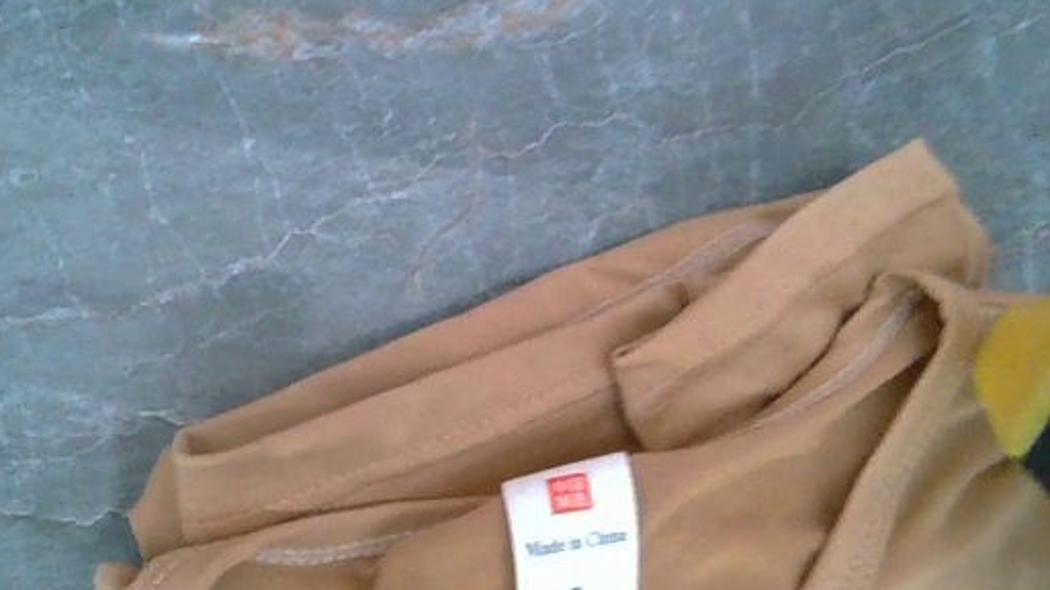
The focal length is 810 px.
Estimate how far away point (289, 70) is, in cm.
17.4
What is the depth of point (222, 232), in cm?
17.2
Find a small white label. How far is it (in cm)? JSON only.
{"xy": [574, 519], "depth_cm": 15.8}
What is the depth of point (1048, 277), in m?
0.238
